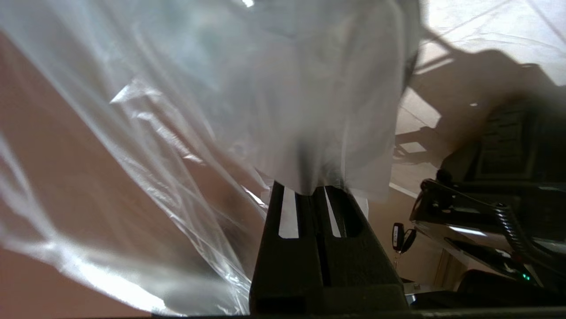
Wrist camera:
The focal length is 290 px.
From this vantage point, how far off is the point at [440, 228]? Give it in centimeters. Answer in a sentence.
The camera is separated from the point at [440, 228] by 50.6 centimeters.
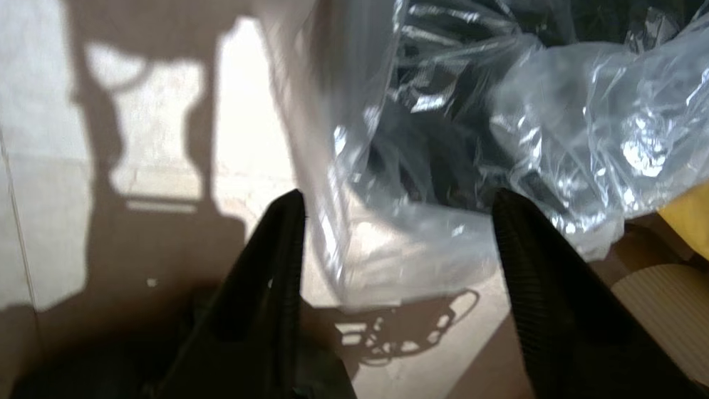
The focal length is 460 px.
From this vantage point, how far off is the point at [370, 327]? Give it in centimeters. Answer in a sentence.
The camera is separated from the point at [370, 327] by 80.6 centimeters.
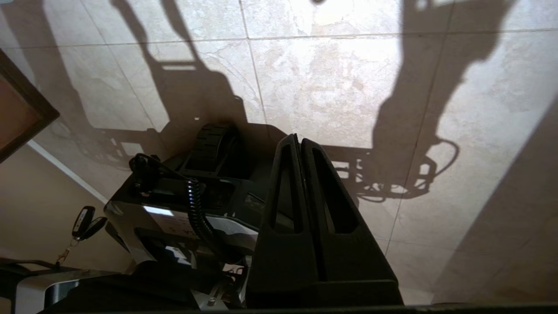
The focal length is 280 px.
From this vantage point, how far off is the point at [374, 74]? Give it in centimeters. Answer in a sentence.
The camera is separated from the point at [374, 74] by 47.0 centimeters.
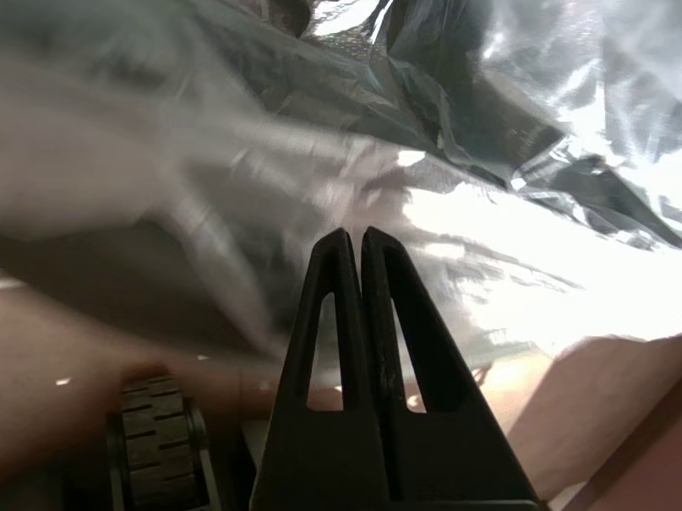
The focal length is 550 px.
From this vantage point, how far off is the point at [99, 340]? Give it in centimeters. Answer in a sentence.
The camera is separated from the point at [99, 340] by 47.4 centimeters.
